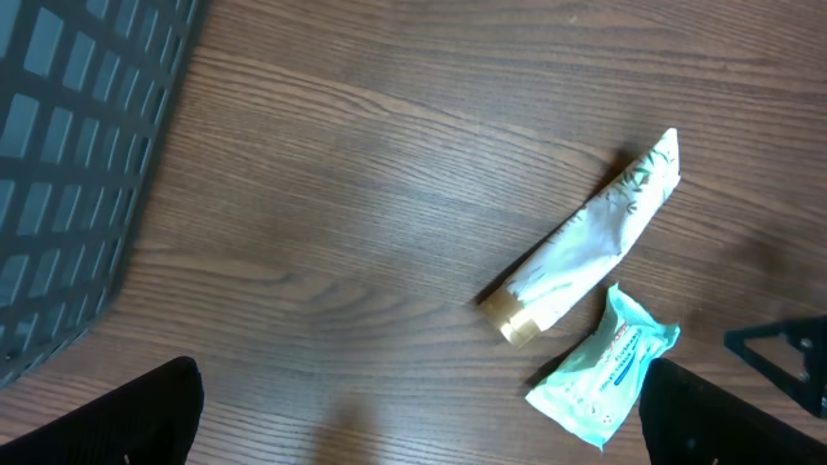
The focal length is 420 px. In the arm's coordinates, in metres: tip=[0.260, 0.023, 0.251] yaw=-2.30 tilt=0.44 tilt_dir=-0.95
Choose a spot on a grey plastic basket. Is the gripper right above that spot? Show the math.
Grey plastic basket: at (96, 53)
Going straight down, the gripper lands at: (381, 265)
Error right in the picture ≈ -0.151 m
Error up in the picture ≈ 0.121 m
Picture right, in the arm's axes = (cos(yaw), sin(yaw)) = (cos(-2.30), sin(-2.30)) = (-0.666, -0.746)
Picture up, in the arm's axes = (-sin(yaw), cos(yaw)) = (0.746, -0.666)
Move = error right * picture right + error up * picture up = -0.151 * (-0.666, -0.746) + 0.121 * (0.746, -0.666) = (0.191, 0.032) m
Target = tip + move = (0.260, 0.023) + (0.191, 0.032) = (0.451, 0.055) m
Distance to move = sqrt(0.191^2 + 0.032^2) = 0.194 m
Lined up (within 0.02 m)? 0.194 >= 0.02, so no
